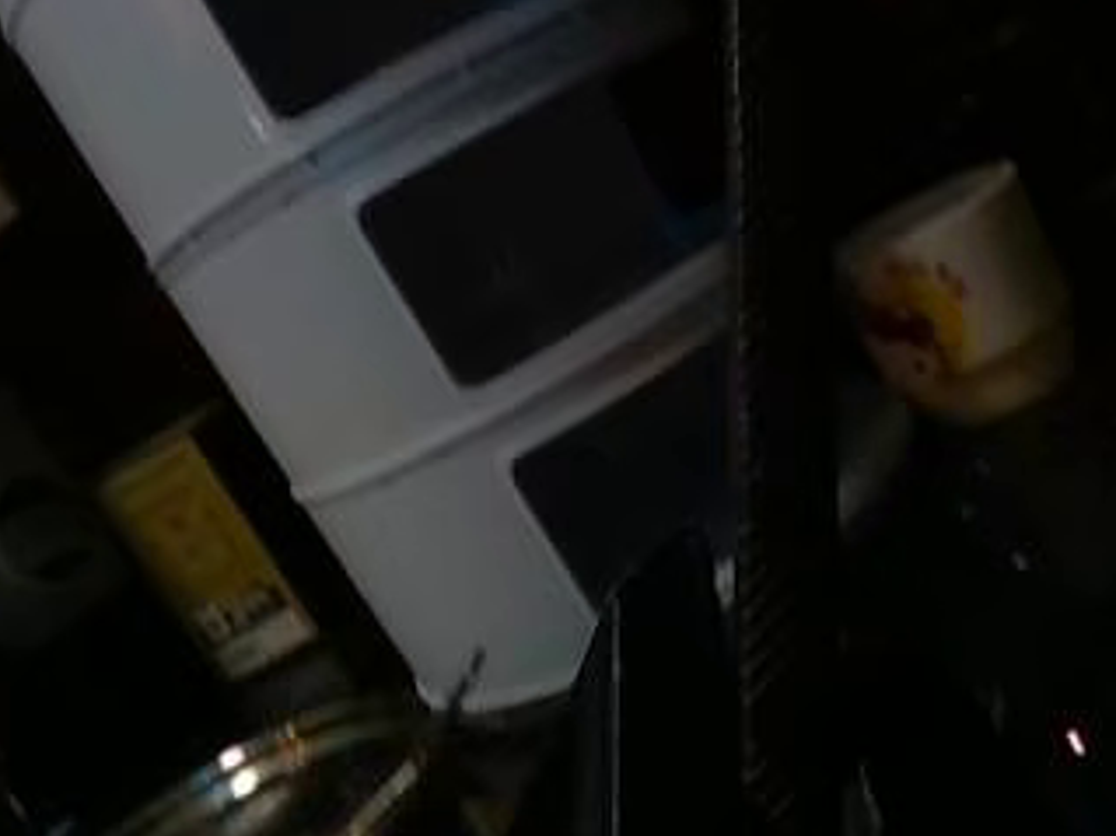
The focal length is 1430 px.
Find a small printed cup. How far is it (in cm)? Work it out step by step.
Pixel: (963, 285)
Edges: (866, 347), (1055, 263)
Apparent span = √((1055 − 866)² + (347 − 263)²) = 207 px
True span ≈ 7.9 cm
Distance = focal length × true span ÷ apparent span = 1430 × 7.9 ÷ 207 = 54.6 cm
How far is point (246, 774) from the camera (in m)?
0.438
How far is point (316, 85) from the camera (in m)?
0.478
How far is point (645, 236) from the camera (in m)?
0.519
